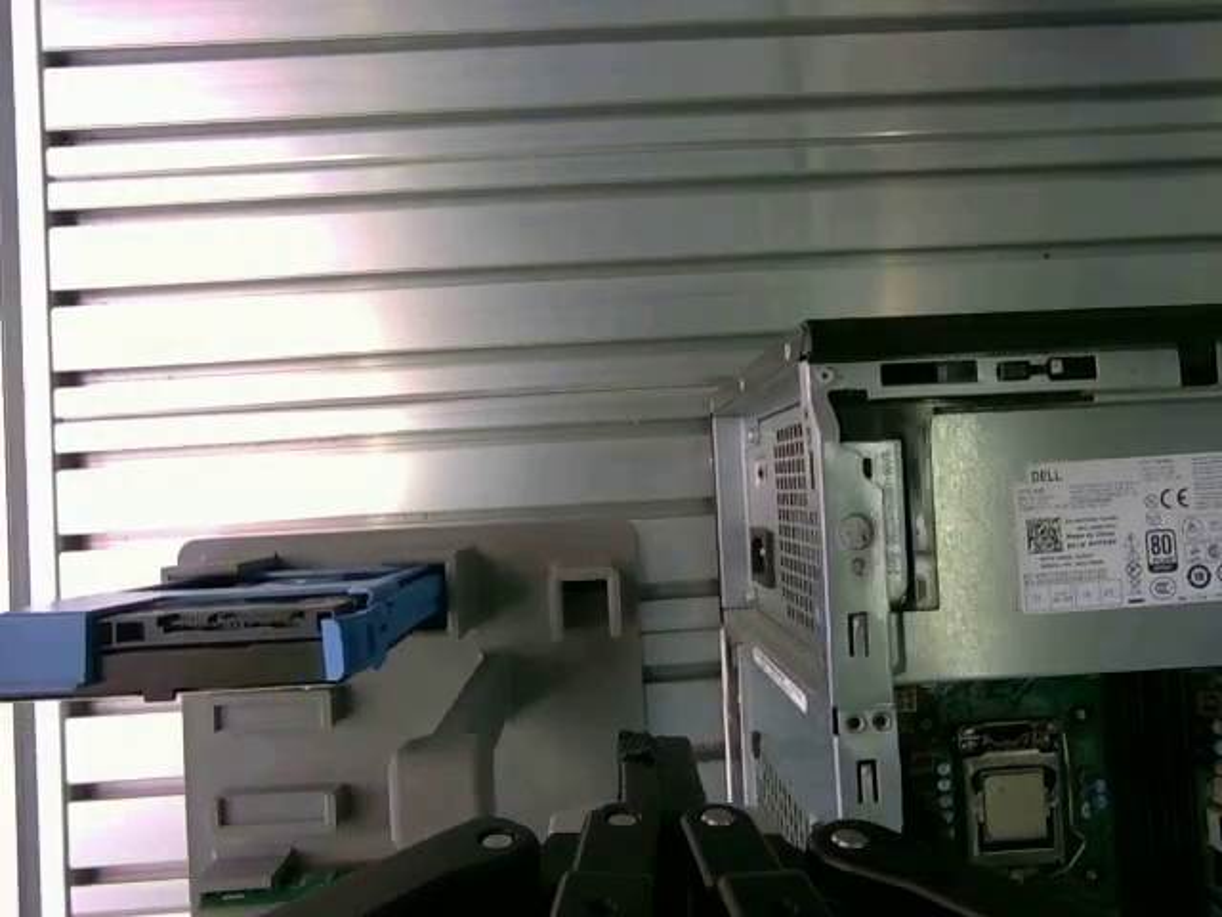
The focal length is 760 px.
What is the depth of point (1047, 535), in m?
0.21
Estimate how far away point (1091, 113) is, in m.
0.38
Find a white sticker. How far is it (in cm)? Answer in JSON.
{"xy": [1117, 533], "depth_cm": 21.3}
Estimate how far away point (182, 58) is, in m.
0.37
